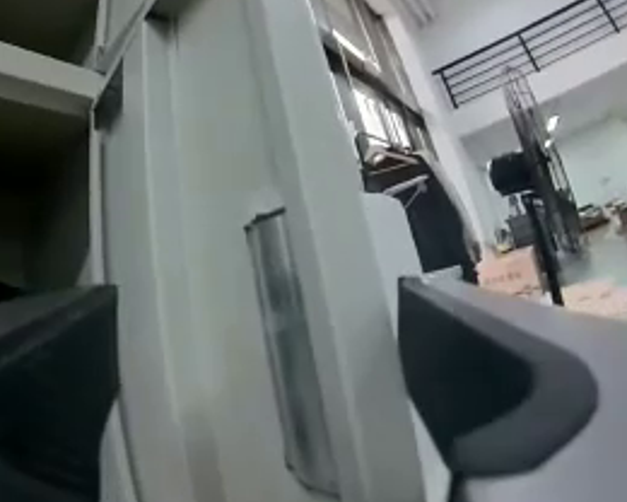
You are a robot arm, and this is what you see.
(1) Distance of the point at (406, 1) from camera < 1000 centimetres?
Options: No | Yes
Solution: Yes
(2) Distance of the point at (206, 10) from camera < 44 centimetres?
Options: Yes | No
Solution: Yes
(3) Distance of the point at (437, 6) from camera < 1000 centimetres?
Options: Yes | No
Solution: Yes
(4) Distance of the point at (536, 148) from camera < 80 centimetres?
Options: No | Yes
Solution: No
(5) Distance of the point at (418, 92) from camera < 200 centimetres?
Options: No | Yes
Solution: No
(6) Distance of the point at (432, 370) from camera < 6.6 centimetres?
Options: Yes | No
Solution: No
